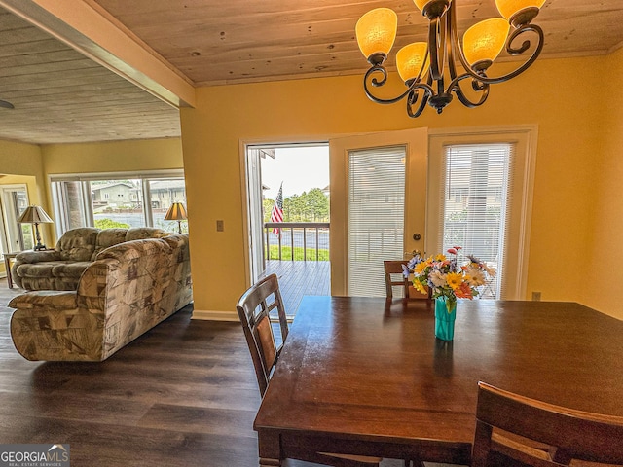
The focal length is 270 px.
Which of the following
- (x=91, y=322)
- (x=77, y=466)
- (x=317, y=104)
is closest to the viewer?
(x=77, y=466)

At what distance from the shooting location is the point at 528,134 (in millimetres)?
2320

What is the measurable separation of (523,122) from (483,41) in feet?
5.16

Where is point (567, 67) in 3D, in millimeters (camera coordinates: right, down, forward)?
(2119, -1376, 2232)

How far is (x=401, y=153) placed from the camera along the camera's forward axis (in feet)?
7.55

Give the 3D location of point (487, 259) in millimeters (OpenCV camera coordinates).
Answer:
(1637, 240, 2508)

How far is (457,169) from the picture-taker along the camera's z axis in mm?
2457

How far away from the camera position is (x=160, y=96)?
250cm

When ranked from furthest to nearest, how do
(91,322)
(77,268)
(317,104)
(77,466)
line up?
(77,268) > (317,104) > (91,322) > (77,466)

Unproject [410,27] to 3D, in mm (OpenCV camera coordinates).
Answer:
(685, -1428, 1867)

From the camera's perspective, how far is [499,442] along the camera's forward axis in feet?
2.01

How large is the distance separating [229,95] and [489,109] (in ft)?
8.00

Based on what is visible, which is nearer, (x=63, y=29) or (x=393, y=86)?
(x=63, y=29)

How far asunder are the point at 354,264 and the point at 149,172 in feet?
13.9

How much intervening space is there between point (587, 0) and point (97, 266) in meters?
3.74

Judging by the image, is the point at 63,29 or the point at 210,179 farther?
the point at 210,179

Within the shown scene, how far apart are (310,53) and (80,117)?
333cm

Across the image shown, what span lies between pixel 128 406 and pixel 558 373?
2.31m

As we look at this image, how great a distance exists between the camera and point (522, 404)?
0.53 metres

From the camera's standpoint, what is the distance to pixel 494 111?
2.35 metres

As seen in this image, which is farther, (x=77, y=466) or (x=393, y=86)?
(x=393, y=86)

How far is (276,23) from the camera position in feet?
5.96

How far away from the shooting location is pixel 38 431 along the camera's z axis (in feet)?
5.12
